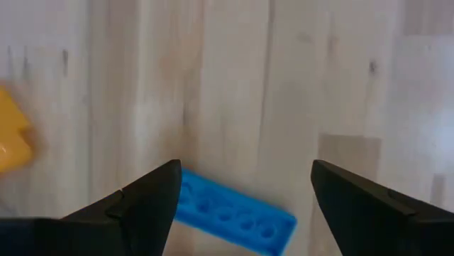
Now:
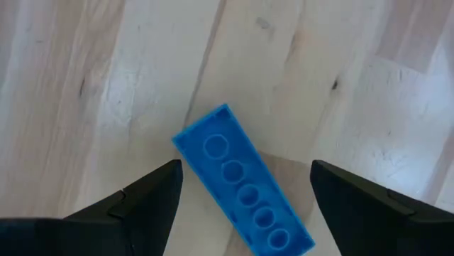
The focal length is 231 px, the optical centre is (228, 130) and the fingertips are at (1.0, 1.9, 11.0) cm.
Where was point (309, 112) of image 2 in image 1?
[356, 94]
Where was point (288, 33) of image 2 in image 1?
[324, 39]
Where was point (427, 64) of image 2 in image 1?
out of view
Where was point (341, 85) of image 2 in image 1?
[377, 66]
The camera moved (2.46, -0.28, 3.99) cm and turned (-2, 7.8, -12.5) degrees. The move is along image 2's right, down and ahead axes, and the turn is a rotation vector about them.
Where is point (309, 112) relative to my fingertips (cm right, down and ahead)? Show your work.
Same point in image 1: (356, 94)
Lens distortion: small, but there's too little parallax to triangulate reliably
Depth by eye ≈ 13.5 cm
Right of the camera = (x − centre x) × depth / focal length = (309 − 228) × 13.5 / 231 = 4.7 cm
Down from the camera = (y − centre y) × depth / focal length = (112 − 130) × 13.5 / 231 = -1.1 cm
Offset = (right, down, depth) − fingertips = (4.7, -1.1, 13.5) − (1.0, 1.9, 11.0) = (3.7, -3.0, 2.5) cm
Would the fingertips close on that exact spot? no
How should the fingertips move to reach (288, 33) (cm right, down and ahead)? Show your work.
Same point in image 1: (324, 39)
Lens distortion: small
Corrected for the turn = (324, 39) rotated by (2, -7.8, 12.5) degrees = (307, 53)
Shift in y = 53 − 33 = 20 px
Pixels from centre = 53 − 130 = -77 px
Depth = (focal length × move down − pixels from centre × move ahead) / shift = (231 × (-0.28) − (-77) × 3.99) / 20 = (-64.68 − (-307.23)) / 20 = 242.55 / 20 = 12.1 cm
Right of the camera = (x − centre x) × depth / focal length = (288 − 228) × 12.1 / 231 = 3.1 cm
Down from the camera = (y − centre y) × depth / focal length = (33 − 130) × 12.1 / 231 = -5.1 cm
Offset = (right, down, depth) − fingertips = (3.1, -5.1, 12.1) − (1.0, 1.9, 11.0) = (2.1, -7.0, 1.1) cm
Would the fingertips close on that exact spot? no
